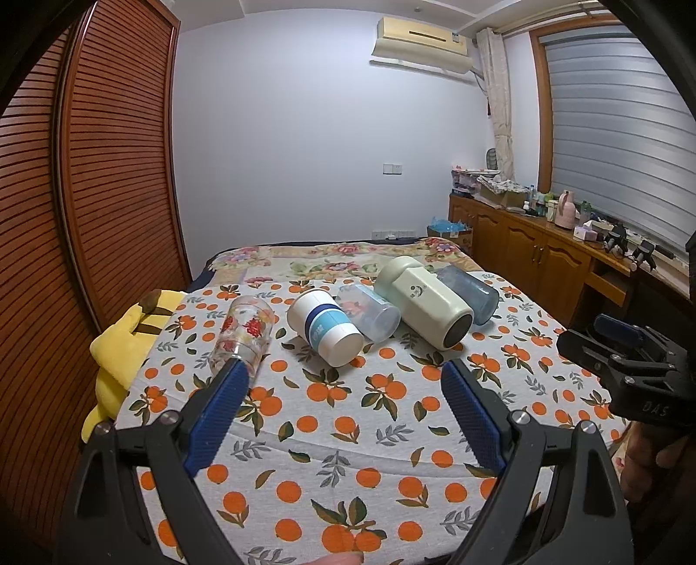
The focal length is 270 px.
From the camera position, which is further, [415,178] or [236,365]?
[415,178]

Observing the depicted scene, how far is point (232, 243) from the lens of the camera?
7.143ft

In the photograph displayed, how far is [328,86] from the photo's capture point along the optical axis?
1696mm

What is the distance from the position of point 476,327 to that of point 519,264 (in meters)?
1.479

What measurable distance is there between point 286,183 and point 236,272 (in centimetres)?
118.4

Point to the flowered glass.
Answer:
[244,335]

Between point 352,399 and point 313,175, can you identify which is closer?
point 352,399

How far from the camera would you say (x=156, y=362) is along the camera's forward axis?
28.7 cm

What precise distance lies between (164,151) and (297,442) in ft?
4.290

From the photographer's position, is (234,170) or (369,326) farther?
(234,170)

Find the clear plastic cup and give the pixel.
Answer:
[370, 315]

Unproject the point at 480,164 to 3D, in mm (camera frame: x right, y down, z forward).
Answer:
(1315, -1224, 2186)

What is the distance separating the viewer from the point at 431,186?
2.239 m

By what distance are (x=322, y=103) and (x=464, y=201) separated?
144.8 cm

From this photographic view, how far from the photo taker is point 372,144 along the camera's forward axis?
6.530ft

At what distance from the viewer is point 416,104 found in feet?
6.092

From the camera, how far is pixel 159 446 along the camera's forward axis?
0.174 ft

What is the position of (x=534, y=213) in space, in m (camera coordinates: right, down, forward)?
(1.368, -0.550, 1.530)

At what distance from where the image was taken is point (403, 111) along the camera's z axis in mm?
1878
